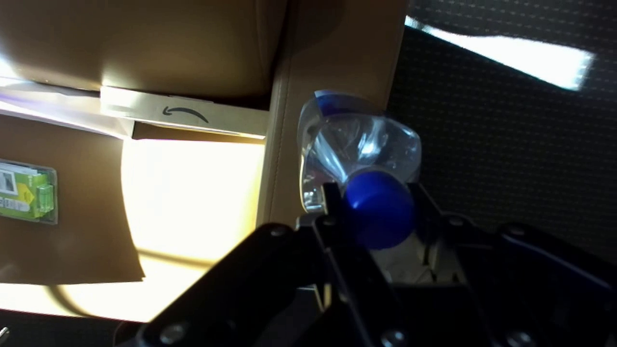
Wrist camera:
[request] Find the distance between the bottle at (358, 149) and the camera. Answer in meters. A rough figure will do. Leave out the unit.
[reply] 0.18
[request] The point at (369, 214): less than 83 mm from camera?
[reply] No
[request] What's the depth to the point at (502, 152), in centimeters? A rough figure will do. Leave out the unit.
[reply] 104
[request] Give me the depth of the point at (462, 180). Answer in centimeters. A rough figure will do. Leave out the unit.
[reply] 107
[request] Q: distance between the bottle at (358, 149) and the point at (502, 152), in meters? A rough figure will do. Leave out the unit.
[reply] 1.01
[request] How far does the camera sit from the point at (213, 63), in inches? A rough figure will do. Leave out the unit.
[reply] 11
